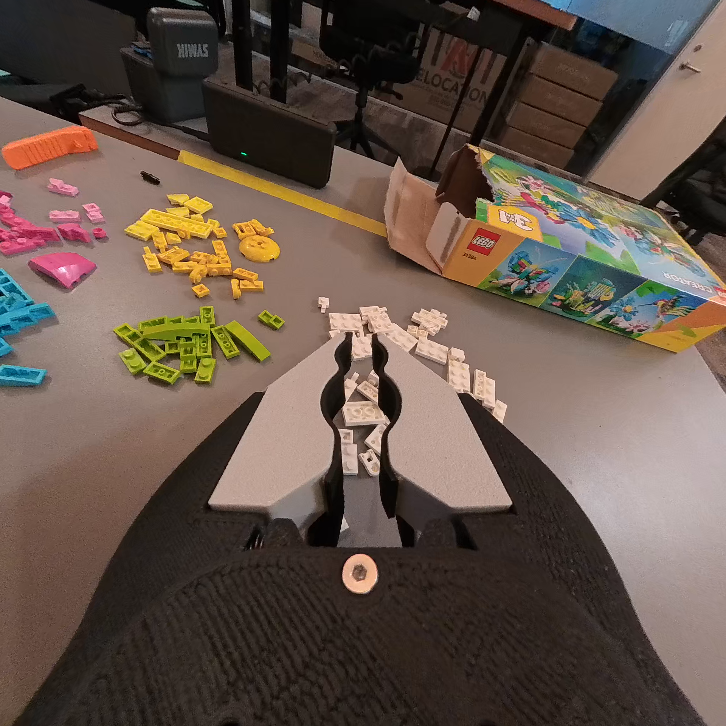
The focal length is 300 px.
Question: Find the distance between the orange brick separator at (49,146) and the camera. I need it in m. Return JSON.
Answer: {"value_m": 0.25}

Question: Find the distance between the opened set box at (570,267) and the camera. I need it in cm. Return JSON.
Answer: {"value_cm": 26}

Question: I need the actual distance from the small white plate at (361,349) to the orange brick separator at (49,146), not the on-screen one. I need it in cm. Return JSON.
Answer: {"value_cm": 31}

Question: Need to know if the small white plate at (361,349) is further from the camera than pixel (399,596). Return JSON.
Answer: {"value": true}

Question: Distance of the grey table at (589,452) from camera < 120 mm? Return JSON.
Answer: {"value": false}

